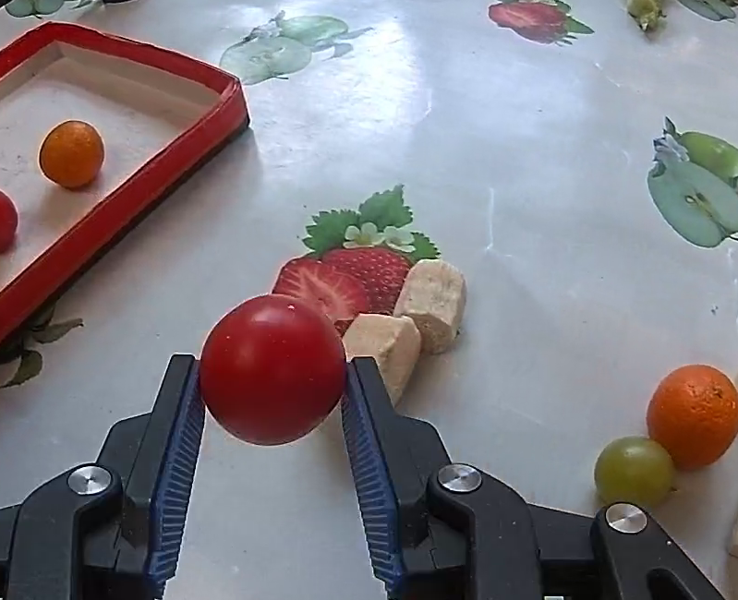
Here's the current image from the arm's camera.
lens-to-green grape located at (634, 470) distance (meters)	0.163
depth at the tablecloth located at (486, 163) (meters)	0.268
sensor-to-red tomato located at (273, 368) distance (meters)	0.106
